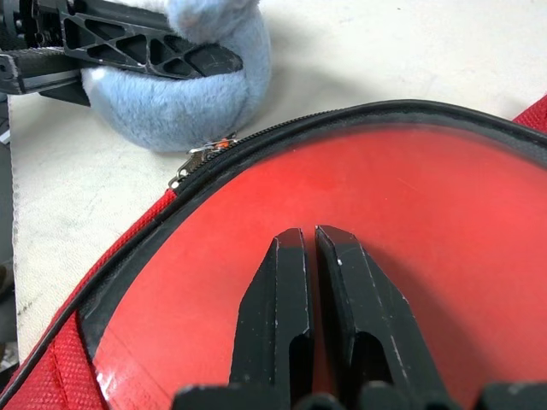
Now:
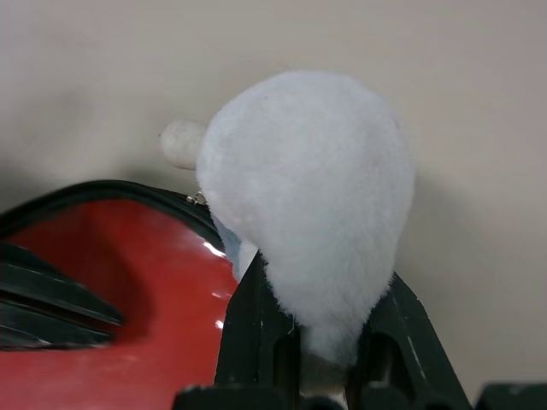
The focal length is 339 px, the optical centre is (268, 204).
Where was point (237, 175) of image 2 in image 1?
out of view
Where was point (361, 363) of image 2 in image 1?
on the gripper
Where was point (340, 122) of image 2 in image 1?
out of view
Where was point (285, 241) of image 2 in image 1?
out of view
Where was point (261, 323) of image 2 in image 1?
on the gripper
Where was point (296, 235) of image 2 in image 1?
out of view
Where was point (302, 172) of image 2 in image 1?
out of view
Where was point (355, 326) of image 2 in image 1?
moved
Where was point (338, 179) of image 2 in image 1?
out of view
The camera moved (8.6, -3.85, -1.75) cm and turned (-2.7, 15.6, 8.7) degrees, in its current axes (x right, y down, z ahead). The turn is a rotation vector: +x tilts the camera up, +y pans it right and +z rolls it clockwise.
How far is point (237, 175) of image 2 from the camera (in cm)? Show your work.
Match in image 1: out of view, so can't triangulate
Depth by eye ≈ 6.8 cm
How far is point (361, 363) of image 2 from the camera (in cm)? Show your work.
Match in image 1: it moves with the camera, so can't triangulate
Depth by eye ≈ 6.2 cm
